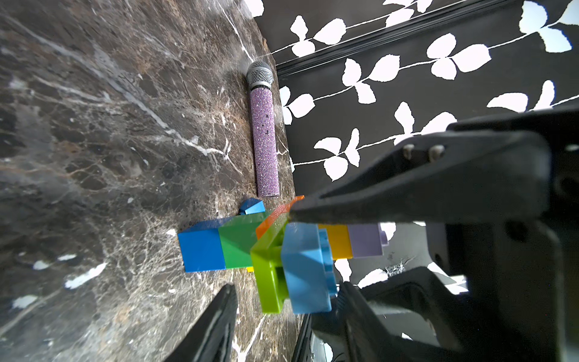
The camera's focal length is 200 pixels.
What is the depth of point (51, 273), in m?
0.094
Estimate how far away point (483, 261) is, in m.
0.090
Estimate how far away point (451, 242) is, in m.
0.103
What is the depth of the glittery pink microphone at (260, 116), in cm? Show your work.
Physical span ≈ 23.1 cm
Endpoints: (258, 60), (265, 197)
Span in the image = √((265 - 258)² + (197 - 60)²) = 137 px
Distance from the camera = focal length · physical span / span in the image = 200 · 23.1 / 137 = 33.7 cm
